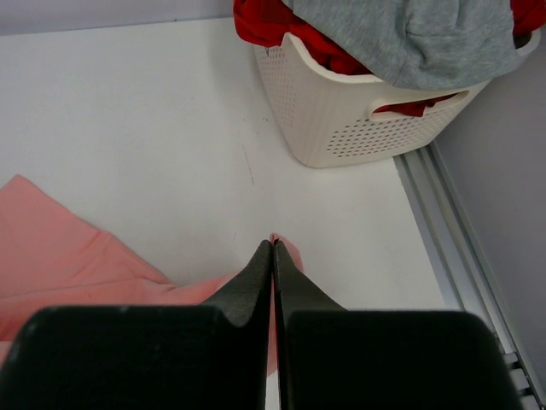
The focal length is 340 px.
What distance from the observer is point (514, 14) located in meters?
0.323

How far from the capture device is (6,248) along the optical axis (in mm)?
409

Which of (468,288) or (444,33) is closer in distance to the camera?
(444,33)

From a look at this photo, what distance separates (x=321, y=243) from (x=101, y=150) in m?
0.336

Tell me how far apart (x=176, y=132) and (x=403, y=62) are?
13.03 inches

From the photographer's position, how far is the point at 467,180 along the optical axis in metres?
0.488

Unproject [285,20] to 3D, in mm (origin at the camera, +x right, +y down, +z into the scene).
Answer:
(8, -176, 312)

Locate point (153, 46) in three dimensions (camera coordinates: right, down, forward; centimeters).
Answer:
(-20.8, -26.9, 55.5)

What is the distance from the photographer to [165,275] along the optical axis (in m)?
0.410

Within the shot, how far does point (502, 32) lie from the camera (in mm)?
280

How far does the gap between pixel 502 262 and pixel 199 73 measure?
1.736 ft

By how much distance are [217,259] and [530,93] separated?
0.416m

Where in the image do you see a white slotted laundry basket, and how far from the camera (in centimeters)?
(367,128), 39.0 centimeters

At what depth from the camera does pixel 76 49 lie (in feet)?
1.780

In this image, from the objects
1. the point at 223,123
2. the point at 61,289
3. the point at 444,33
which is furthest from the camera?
the point at 223,123

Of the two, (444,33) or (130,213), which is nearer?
(444,33)

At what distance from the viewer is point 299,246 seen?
0.436 metres

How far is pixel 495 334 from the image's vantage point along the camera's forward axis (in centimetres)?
42.4
